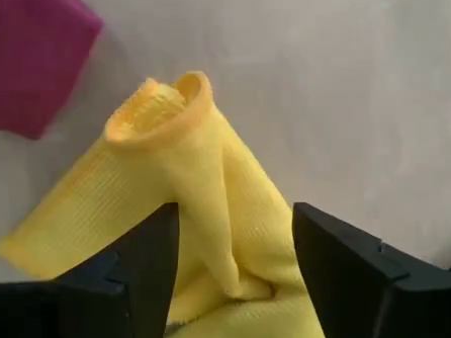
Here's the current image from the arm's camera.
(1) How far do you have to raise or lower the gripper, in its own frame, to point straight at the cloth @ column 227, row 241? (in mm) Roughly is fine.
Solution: Down: 13 millimeters
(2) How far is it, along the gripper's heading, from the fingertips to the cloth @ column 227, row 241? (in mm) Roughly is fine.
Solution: 5 millimeters
